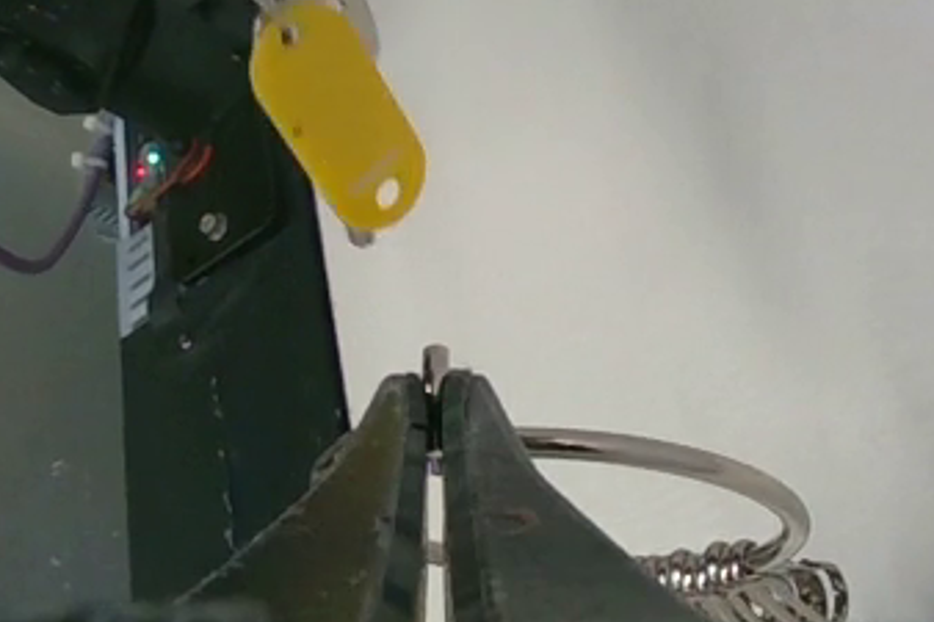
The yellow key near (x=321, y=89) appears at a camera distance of 8.3 inches.
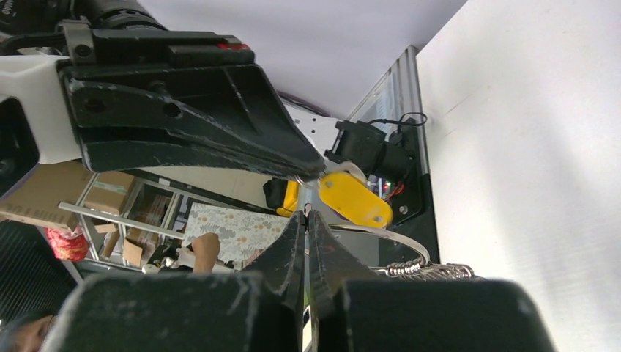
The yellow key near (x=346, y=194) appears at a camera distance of 6.9 inches.
